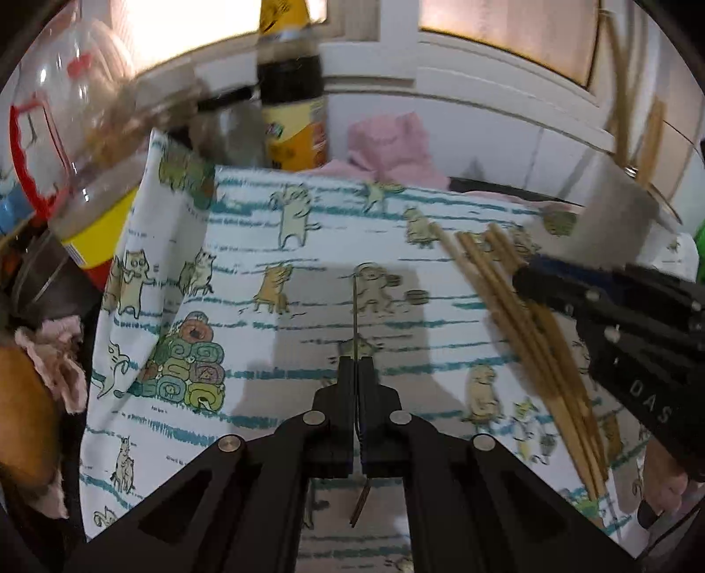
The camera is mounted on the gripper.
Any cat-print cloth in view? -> yes
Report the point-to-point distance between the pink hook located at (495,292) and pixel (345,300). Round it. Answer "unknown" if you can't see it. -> unknown
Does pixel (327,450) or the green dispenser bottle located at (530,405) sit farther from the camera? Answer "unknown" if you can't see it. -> unknown
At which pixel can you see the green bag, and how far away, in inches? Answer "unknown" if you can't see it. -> unknown
